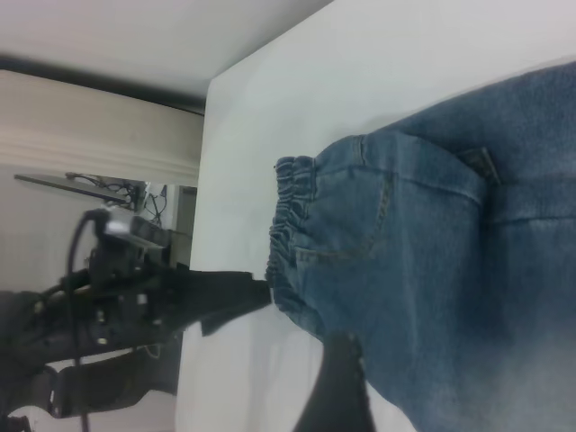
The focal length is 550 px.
Input: Is point 58,35 nearer the camera than point 298,342, or is it the reverse?
A. point 58,35
B. point 298,342
Output: B. point 298,342
Input: How far do you reckon point 307,353 is from point 294,418?
A. 6.5 cm
B. 3.2 cm
Output: A. 6.5 cm
Input: Can you tell me whether point 333,73 or point 144,134 is closer to the camera?
A. point 333,73
B. point 144,134
Output: A. point 333,73
